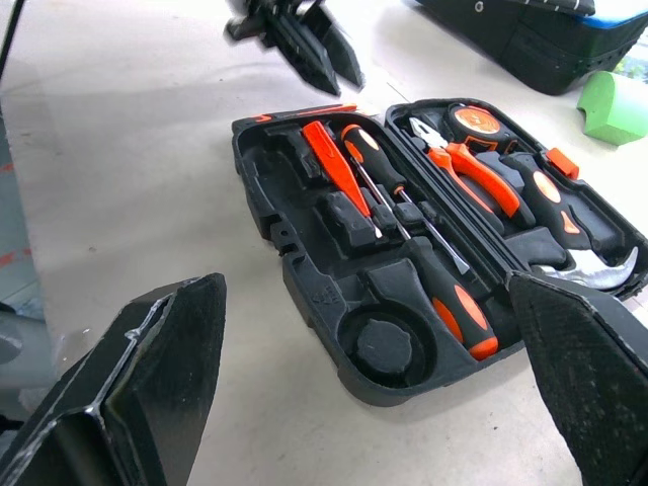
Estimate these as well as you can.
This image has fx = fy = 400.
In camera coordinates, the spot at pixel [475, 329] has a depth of 242 millimeters.
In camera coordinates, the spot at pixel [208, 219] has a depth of 291 millimeters.
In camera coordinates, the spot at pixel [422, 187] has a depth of 318 millimeters.
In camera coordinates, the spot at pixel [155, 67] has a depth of 412 millimeters.
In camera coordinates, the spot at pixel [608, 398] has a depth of 64 millimeters.
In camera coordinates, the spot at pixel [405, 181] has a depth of 317 millimeters.
